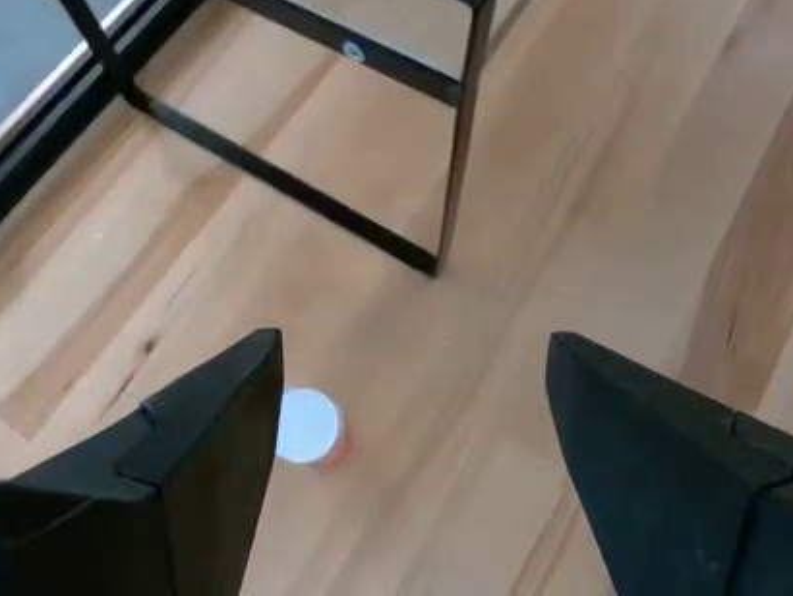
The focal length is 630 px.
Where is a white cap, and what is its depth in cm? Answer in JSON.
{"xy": [308, 426], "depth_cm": 22.4}
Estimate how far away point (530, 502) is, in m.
0.270
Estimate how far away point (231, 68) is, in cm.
36.2
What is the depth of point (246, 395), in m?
0.082
